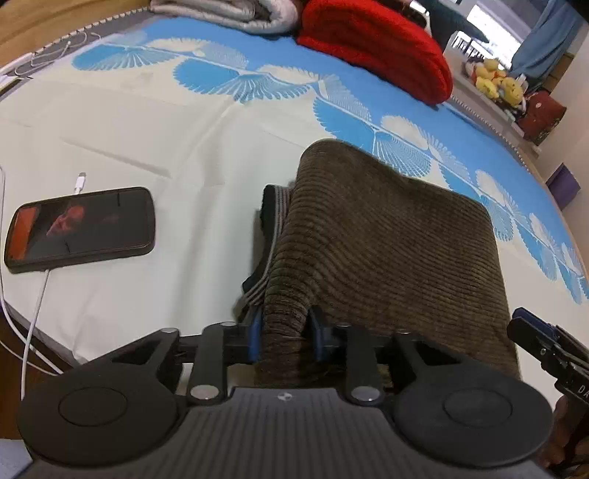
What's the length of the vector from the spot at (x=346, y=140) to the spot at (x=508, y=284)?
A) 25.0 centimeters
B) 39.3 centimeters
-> B)
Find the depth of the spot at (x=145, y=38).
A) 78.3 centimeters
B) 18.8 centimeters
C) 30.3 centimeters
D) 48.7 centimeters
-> D)
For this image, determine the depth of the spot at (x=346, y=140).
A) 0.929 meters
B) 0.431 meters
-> B)
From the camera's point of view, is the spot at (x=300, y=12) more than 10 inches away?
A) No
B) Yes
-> B)
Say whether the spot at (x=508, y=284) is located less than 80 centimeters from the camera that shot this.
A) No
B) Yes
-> B)
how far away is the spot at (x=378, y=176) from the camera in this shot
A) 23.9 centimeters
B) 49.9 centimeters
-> A)
